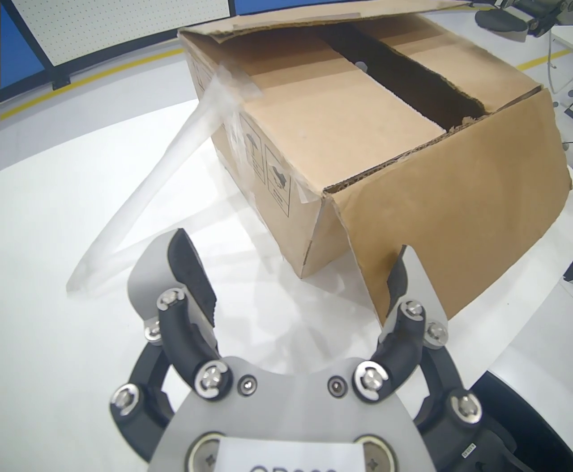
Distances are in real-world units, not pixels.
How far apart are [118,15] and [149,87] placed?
607 millimetres

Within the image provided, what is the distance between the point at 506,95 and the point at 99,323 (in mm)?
473

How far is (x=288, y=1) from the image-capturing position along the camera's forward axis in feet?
6.237

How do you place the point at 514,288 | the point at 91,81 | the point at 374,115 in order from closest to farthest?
the point at 374,115 < the point at 514,288 < the point at 91,81

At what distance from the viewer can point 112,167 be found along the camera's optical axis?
32.1 centimetres

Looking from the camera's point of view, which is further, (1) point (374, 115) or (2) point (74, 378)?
(2) point (74, 378)

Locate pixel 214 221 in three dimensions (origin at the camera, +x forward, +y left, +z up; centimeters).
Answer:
(28.9, 10.4, 2.0)

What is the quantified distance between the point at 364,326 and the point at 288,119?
0.218 meters

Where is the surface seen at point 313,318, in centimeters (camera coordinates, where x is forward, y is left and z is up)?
(23.7, -2.4, -9.2)

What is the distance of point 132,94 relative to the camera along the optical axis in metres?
1.405

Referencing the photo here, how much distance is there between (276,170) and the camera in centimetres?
15.0

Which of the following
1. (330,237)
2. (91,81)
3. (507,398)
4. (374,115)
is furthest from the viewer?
(91,81)

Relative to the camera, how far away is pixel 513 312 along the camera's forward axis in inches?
9.79

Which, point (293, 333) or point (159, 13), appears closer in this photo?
point (293, 333)

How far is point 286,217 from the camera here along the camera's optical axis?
0.591 ft

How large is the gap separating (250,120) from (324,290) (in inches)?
7.53

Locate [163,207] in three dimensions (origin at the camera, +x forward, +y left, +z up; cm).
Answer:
(29.5, 18.0, 4.1)

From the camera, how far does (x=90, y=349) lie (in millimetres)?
212

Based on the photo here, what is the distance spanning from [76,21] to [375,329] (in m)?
2.467

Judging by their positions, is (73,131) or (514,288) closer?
(514,288)

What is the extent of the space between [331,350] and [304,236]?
0.444ft

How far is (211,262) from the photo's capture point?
0.865ft

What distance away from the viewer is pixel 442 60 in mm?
203
